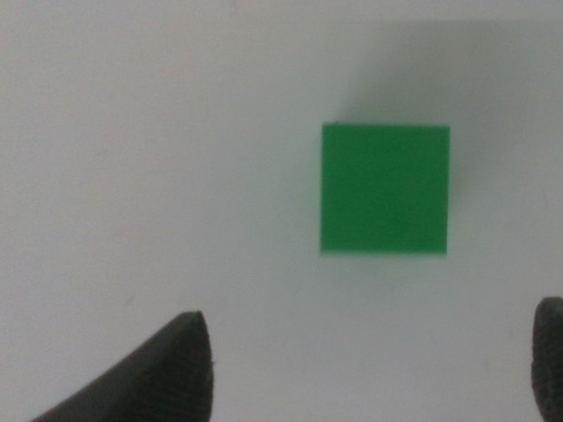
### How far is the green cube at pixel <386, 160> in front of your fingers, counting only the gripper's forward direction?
That'd be 3.4 inches.

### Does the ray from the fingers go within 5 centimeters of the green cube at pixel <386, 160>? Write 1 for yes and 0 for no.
1

